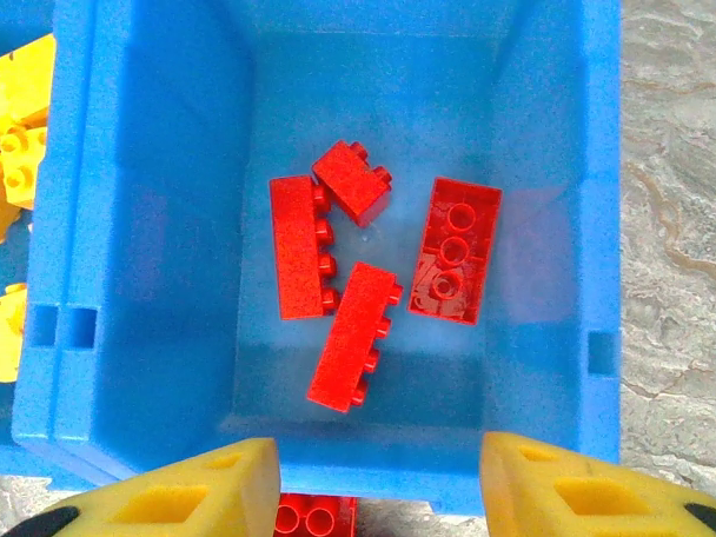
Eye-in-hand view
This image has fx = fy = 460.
- Which way would a fan aimed from the yellow bricks at <20, 83> at the red bricks at <309, 524> push the air, left or right as seen by the camera?
- right
- In this photo, which edge of the yellow bricks at <20, 83> faces toward the red bricks at <309, 524>: left or right?
- right
